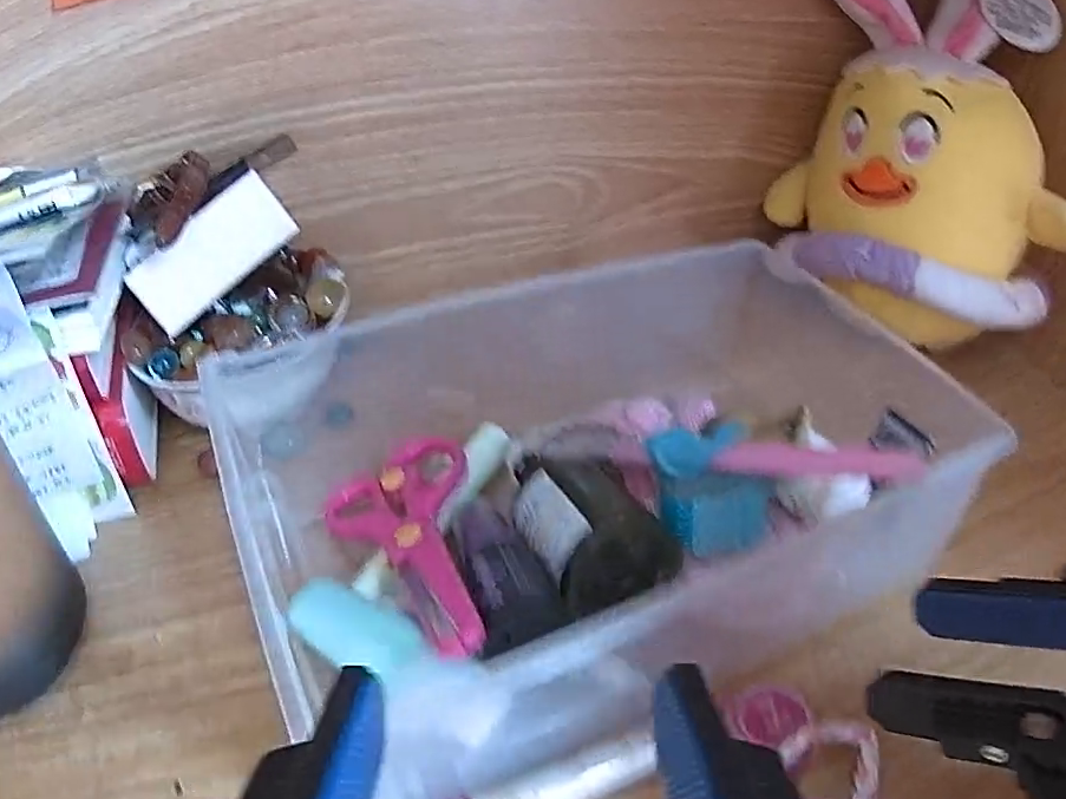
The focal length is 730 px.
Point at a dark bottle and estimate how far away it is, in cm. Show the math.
Location: (603, 545)
Edge pixels: (540, 555), (633, 497)
Apparent size = sqrt((633 - 540)**2 + (555 - 497)**2) = 110 px
Physical size ~ 3.4 cm
Distance = focal length * physical size / apparent size = 730 * 3.4 / 110 = 22.6 cm
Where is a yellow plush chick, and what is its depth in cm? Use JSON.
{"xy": [919, 194], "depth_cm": 31.4}
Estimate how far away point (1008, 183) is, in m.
0.292
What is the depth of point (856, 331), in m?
0.279
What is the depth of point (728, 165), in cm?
41.3
